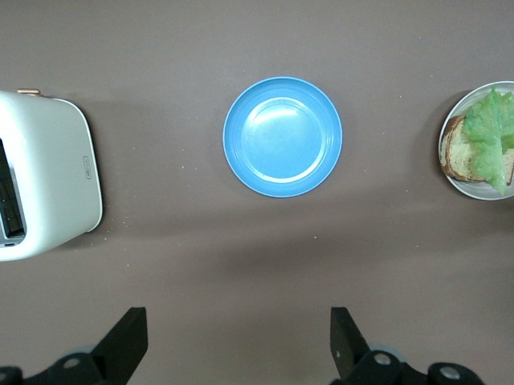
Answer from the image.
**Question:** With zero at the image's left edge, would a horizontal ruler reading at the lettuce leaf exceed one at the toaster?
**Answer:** Yes

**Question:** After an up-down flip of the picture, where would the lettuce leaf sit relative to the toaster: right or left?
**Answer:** Right

